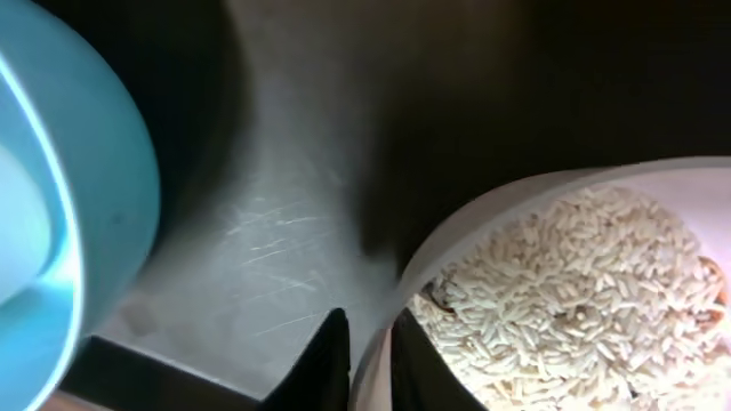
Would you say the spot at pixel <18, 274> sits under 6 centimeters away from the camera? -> Nope
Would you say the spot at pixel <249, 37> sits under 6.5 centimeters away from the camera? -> Nope
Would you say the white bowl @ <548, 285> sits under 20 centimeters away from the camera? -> Yep
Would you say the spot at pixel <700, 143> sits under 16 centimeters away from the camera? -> Yep
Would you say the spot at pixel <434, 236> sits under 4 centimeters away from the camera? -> Nope
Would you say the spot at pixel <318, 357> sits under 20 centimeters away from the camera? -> Yep
